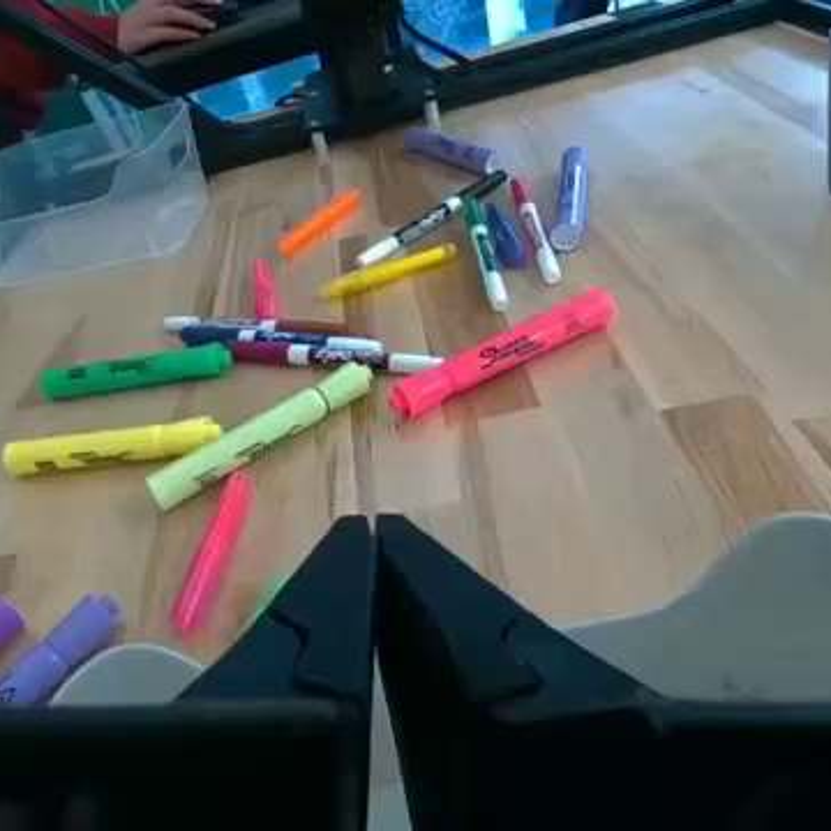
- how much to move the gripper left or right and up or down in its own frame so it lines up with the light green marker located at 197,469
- 63 mm left; 91 mm down
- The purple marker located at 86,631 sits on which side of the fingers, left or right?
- Left
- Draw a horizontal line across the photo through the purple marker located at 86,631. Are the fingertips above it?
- Yes
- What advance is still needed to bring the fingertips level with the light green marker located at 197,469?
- 224 mm
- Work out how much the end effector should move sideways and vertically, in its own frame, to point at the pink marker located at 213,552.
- 50 mm left; 106 mm down
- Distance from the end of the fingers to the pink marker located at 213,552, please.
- 210 mm
